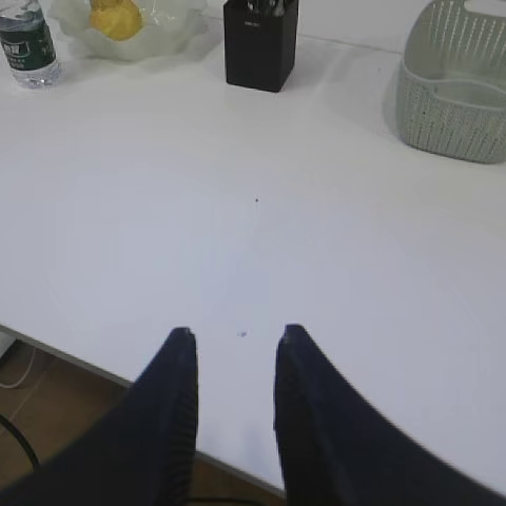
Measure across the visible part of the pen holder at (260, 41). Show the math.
Real size ≈ 9.0 cm
Edge pixels: (226, 46), (295, 46)
Apparent size = 295 − 226 = 69 px
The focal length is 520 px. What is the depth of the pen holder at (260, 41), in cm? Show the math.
Depth = focal length × real size ÷ apparent size = 520 × 9.0 ÷ 69 = 67.8 cm
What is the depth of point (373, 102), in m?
0.640
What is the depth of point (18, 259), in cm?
48.7
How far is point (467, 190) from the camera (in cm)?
53.1
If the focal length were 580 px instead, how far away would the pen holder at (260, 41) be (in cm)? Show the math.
Depth = focal length × real size ÷ apparent size = 580 × 9.0 ÷ 69 = 75.7 cm
